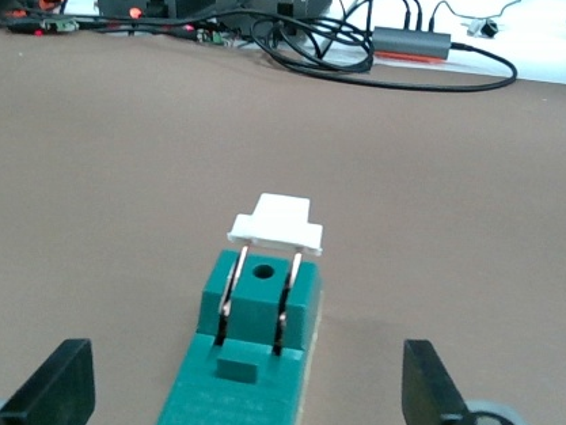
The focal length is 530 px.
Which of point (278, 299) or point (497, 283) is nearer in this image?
point (278, 299)

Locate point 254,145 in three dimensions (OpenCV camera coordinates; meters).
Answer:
(-0.022, -0.053, 0.412)

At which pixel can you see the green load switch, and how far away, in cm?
(240, 389), 18.5 cm

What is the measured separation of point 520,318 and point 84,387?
207 millimetres

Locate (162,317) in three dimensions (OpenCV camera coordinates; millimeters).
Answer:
(-58, 50, 258)

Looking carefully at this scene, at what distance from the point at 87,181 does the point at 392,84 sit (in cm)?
31.7

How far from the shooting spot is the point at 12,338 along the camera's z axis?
0.243m

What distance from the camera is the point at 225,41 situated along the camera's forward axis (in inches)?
25.32

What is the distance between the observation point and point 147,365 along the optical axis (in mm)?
234

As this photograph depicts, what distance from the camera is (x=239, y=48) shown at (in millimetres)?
625

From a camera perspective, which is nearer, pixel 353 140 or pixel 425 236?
pixel 425 236

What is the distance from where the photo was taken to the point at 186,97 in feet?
1.611

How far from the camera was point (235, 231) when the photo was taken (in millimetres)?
227

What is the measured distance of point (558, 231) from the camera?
32.7cm

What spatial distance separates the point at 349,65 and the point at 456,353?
0.394 meters

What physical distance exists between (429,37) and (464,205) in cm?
34.3

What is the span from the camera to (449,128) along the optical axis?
45.4 cm

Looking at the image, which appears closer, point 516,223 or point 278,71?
point 516,223
